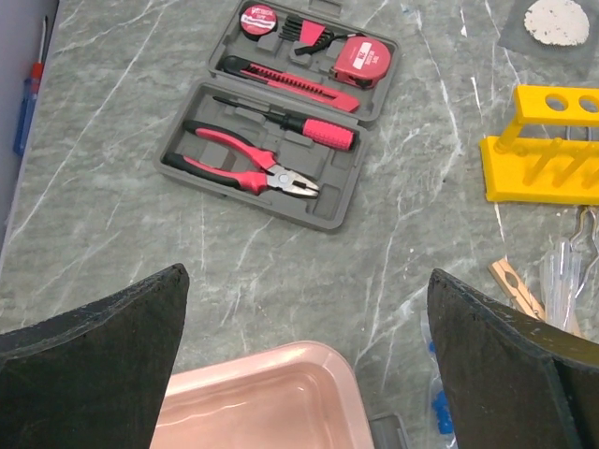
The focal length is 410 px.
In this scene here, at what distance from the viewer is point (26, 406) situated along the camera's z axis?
7.1cm

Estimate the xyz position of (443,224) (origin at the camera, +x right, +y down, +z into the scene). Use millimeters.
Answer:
(153, 0, 420)

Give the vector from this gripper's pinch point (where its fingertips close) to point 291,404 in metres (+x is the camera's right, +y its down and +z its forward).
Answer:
(-0.010, 0.143, 0.212)

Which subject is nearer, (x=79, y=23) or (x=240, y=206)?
(x=240, y=206)

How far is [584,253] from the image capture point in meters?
0.411

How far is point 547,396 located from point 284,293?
0.338 metres

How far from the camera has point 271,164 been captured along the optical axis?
41.6cm

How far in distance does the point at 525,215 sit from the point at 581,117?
115mm

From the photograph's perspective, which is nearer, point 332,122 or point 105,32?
point 332,122

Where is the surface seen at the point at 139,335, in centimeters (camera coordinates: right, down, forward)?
(-4.3, 3.0, 11.2)

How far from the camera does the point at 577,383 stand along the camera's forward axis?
0.058 meters

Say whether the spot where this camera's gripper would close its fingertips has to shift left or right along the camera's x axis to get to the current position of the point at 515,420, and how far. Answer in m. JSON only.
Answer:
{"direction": "right", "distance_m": 0.040}

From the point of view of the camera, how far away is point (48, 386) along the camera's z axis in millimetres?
76

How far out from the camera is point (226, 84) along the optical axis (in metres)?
0.448

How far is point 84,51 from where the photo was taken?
488mm

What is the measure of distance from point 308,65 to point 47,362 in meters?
0.448

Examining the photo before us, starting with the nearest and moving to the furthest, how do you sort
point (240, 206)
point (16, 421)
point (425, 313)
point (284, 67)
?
1. point (16, 421)
2. point (425, 313)
3. point (240, 206)
4. point (284, 67)

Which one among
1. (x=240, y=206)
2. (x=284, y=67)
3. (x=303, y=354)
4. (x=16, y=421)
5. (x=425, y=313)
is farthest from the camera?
(x=284, y=67)

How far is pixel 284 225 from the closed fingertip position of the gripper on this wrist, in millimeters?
271

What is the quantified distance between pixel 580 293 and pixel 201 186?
402mm

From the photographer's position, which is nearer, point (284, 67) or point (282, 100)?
point (282, 100)

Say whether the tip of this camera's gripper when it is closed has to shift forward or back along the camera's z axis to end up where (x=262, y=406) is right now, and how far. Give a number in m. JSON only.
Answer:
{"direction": "forward", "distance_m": 0.212}

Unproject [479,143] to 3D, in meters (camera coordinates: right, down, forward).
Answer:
(0.208, -0.093, 0.453)

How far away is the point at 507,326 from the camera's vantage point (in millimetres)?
87

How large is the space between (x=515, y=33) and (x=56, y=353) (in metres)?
0.603

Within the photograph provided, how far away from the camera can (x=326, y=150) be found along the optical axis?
43.3cm

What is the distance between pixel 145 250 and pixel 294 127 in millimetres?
198
